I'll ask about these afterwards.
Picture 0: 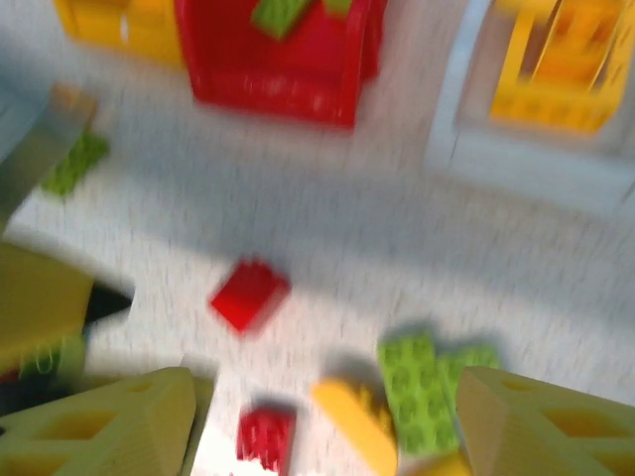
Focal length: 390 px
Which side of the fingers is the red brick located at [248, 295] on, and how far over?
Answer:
left by 0.045 m
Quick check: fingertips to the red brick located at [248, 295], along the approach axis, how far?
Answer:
about 0.132 m
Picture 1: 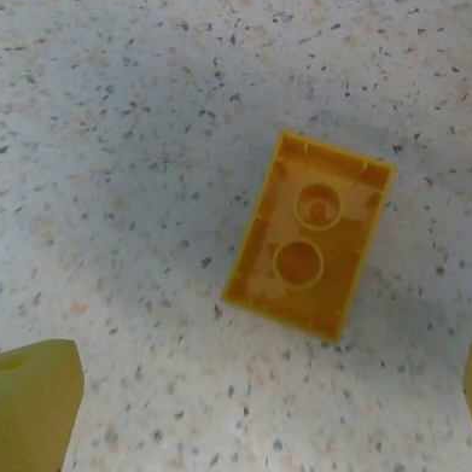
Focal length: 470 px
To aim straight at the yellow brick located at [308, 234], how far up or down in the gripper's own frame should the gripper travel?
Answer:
up by 0.001 m
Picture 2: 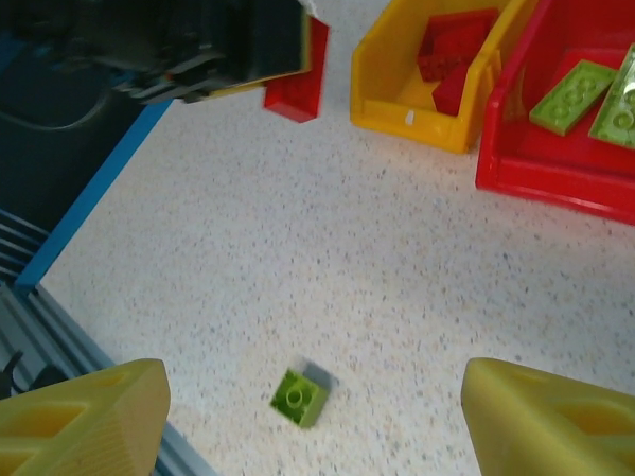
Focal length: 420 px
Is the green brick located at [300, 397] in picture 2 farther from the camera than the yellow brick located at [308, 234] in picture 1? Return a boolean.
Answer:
true
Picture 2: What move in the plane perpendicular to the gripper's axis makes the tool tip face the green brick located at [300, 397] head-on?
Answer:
left by 0.008 m, down by 0.182 m
